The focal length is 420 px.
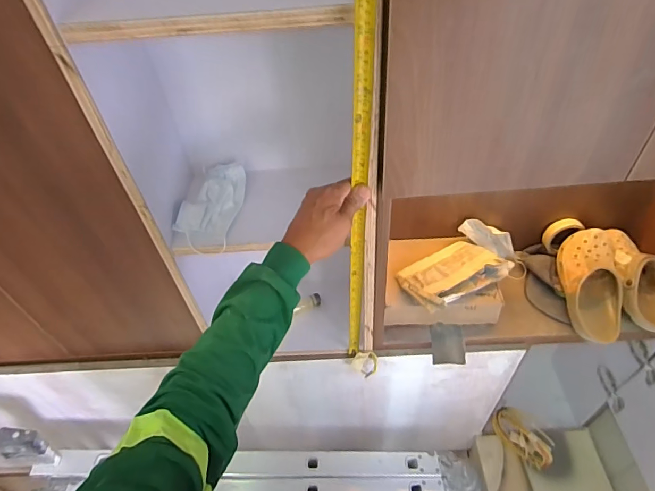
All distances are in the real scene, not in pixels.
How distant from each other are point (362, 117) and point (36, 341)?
935 millimetres

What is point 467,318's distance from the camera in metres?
0.962

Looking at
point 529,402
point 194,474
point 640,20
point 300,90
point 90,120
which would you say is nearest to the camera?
point 194,474

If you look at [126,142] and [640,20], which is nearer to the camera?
[640,20]

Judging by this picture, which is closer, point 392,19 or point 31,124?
point 392,19

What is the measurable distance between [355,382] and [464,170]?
0.677m

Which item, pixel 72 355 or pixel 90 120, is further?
pixel 72 355

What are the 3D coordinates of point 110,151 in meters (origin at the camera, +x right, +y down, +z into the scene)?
(-0.286, -0.124, 0.557)

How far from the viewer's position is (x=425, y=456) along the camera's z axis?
3.796 feet

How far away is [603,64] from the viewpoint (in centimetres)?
47.5

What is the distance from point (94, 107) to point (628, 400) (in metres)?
1.373

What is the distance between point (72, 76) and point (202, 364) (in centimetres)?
36.3

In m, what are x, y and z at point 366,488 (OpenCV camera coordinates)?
(0.104, 0.645, 1.124)

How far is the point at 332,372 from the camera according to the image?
1.020 metres

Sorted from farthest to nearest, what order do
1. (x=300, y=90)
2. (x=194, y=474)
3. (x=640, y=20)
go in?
(x=300, y=90), (x=640, y=20), (x=194, y=474)

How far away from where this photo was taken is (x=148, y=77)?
0.624m

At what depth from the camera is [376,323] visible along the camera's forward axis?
0.903 metres

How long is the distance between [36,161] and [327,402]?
2.861 ft

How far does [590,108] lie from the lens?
516 millimetres

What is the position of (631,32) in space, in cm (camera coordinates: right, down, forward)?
(32.2, -22.6, 44.8)

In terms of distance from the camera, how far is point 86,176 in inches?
24.28

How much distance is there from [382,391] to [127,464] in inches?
33.19

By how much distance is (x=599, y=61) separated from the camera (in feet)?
1.550
